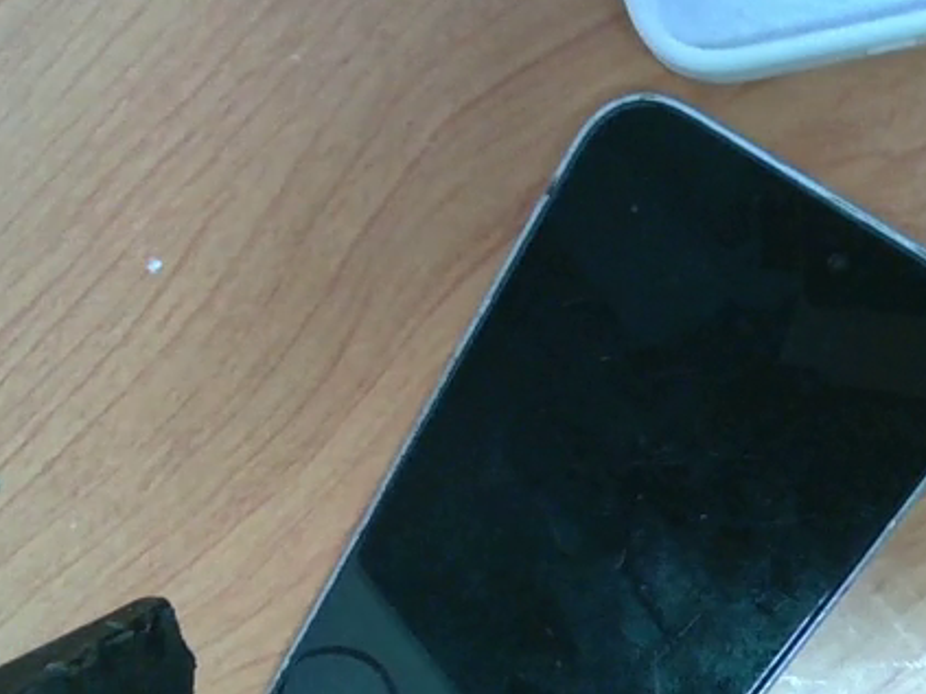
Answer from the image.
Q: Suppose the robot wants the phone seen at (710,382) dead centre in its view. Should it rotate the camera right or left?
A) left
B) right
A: B) right
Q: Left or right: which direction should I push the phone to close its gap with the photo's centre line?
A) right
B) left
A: B) left
